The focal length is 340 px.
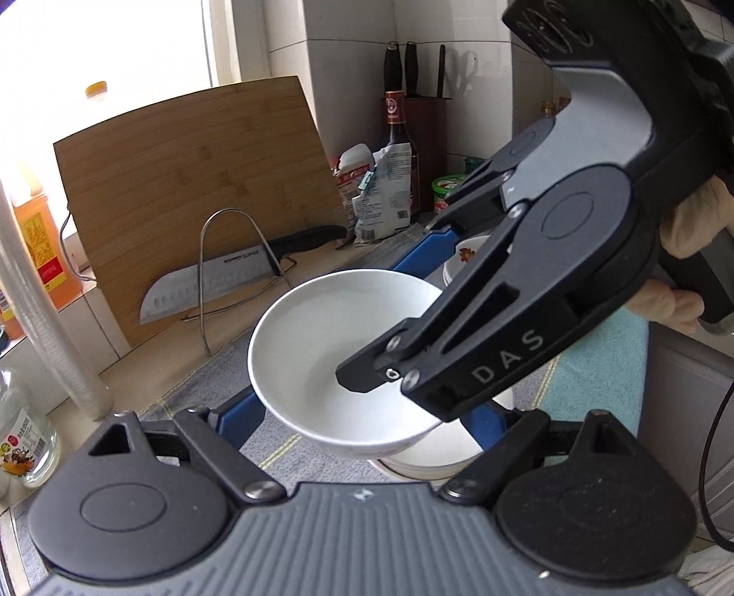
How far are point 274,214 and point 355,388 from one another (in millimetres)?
337

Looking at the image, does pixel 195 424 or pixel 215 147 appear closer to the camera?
pixel 195 424

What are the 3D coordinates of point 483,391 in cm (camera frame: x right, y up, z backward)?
(3.0, -2.1, -8.0)

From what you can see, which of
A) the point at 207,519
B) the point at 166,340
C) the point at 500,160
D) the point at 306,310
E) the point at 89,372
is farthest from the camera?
the point at 166,340

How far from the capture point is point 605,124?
6.7 centimetres

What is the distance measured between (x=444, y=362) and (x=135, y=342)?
35.9 cm

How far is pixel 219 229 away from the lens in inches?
14.65

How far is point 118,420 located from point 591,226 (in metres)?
0.13

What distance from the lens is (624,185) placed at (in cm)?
5.3

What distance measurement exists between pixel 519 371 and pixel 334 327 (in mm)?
132

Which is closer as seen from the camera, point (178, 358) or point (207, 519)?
point (207, 519)

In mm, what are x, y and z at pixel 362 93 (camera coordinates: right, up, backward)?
(-2, 407, -559)

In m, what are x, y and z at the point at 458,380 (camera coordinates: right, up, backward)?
(0.024, -0.018, -0.081)

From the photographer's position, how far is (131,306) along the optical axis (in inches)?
12.21

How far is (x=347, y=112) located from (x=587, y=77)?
57.5cm

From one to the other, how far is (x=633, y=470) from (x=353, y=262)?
487 millimetres

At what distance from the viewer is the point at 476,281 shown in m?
0.10

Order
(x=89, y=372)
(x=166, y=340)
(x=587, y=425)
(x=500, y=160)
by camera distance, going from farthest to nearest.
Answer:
(x=166, y=340)
(x=89, y=372)
(x=500, y=160)
(x=587, y=425)

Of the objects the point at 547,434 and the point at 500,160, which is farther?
the point at 500,160

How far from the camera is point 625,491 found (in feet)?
0.15

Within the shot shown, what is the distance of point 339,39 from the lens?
1.540 feet

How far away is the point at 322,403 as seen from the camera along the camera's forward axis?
0.567 feet

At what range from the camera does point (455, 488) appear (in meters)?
0.06
